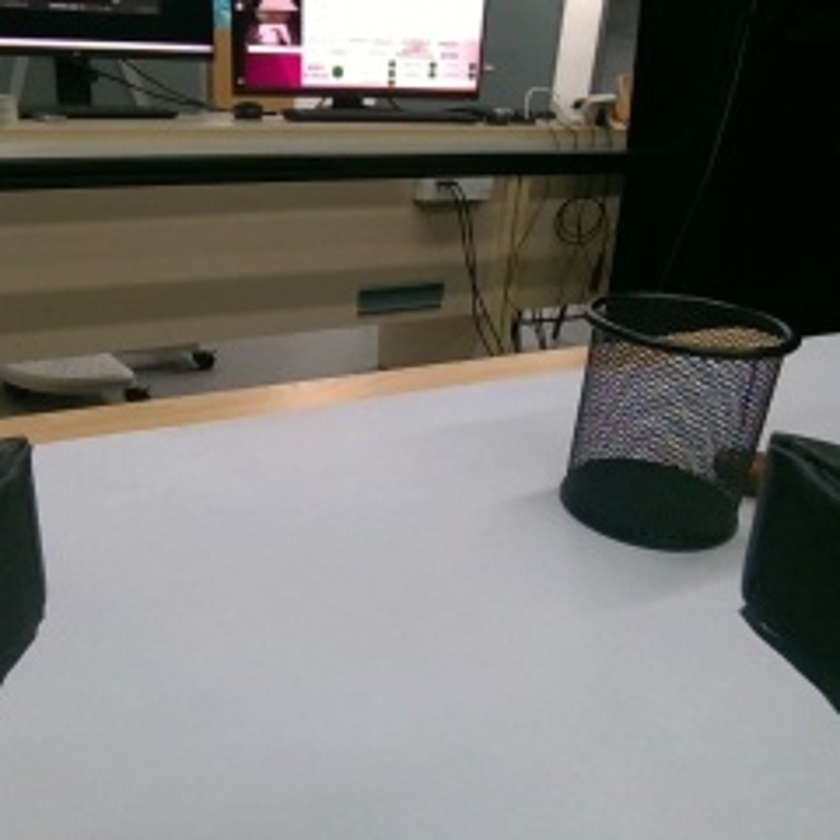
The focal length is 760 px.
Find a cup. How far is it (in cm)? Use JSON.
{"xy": [687, 358], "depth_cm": 30.6}
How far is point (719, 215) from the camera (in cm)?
142.5
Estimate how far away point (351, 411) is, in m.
0.490
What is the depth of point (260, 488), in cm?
39.2
